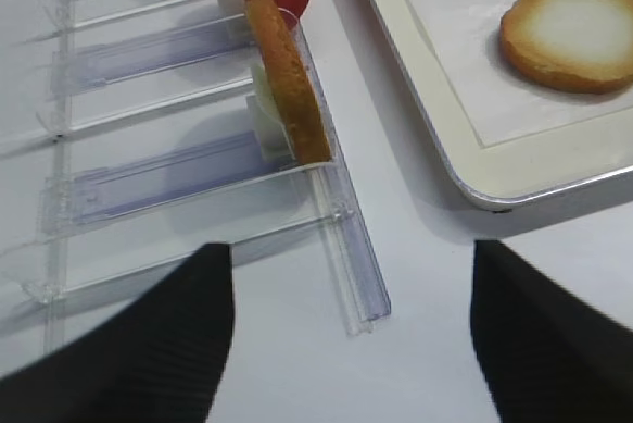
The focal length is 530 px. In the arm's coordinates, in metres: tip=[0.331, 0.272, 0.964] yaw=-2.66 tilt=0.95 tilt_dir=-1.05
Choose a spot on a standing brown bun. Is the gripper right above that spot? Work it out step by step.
Standing brown bun: pixel (293, 83)
Going straight down, the gripper lands at: (367, 410)
Offset right in the image ≈ -0.032 m
Offset up in the image ≈ 0.133 m
Image right, in the arm's axes = (cos(yaw), sin(yaw)) = (cos(-2.66), sin(-2.66)) = (-0.886, -0.463)
Image up, in the arm's axes = (-sin(yaw), cos(yaw)) = (0.463, -0.886)
Move = offset right × image right + offset up × image up = -0.032 × (-0.886, -0.463) + 0.133 × (0.463, -0.886) = (0.090, -0.103) m
New position = tip + move = (0.331, 0.272) + (0.090, -0.103) = (0.421, 0.169) m
Length of the move = √(0.090² + (-0.103)²) = 0.137 m
Lined up (within 0.02 m)? 0.137 ≥ 0.02, so no
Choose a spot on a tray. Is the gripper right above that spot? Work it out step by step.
Tray: pixel (434, 83)
Going straight down, the gripper lands at: (367, 410)
Offset right in the image ≈ 0.052 m
Offset up in the image ≈ 0.206 m
Image right, in the arm's axes = (cos(yaw), sin(yaw)) = (cos(-2.66), sin(-2.66)) = (-0.886, -0.463)
Image up, in the arm's axes = (-sin(yaw), cos(yaw)) = (0.463, -0.886)
Move = offset right × image right + offset up × image up = 0.052 × (-0.886, -0.463) + 0.206 × (0.463, -0.886) = (0.049, -0.207) m
New position = tip + move = (0.331, 0.272) + (0.049, -0.207) = (0.380, 0.065) m
Length of the move = √(0.049² + (-0.207)²) = 0.213 m
Lined up (within 0.02 m)? 0.213 ≥ 0.02, so no
